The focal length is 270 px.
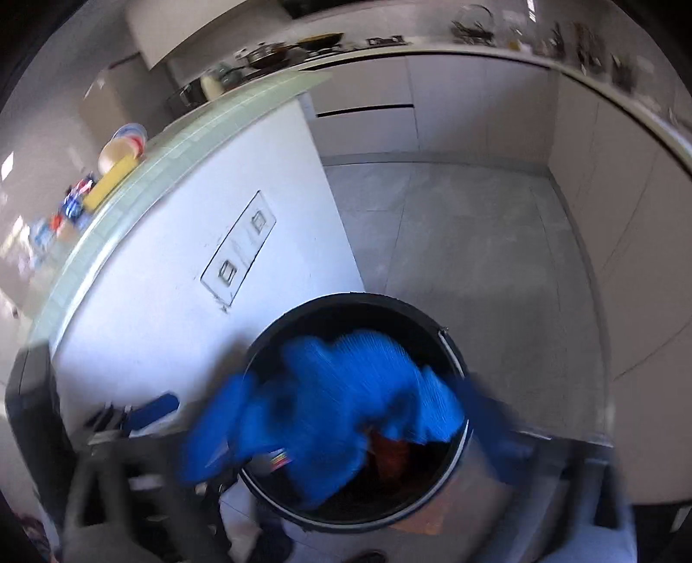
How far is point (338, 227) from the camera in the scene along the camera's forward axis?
28.40 inches

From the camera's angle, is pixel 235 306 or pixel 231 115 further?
pixel 235 306

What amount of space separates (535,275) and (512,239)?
217mm

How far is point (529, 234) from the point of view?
1035mm

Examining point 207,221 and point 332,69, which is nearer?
point 207,221

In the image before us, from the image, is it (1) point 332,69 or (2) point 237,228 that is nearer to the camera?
(2) point 237,228

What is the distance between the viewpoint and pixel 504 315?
87.6 centimetres

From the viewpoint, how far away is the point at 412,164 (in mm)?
1535

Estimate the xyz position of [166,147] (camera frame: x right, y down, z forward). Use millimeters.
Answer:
(-212, -173, 216)

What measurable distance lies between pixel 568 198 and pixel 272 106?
1.451 meters

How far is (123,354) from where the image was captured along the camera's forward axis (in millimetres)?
202

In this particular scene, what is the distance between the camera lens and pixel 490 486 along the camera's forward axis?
1.902 ft

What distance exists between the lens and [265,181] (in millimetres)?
404

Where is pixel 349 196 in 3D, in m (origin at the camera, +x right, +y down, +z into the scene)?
(0.003, -0.588, 1.474)

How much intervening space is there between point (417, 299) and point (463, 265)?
0.859 ft

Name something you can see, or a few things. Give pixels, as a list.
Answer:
- crumpled blue wrapper [346, 398]

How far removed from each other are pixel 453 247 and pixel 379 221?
398 mm

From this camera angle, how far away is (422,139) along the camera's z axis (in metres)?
1.376
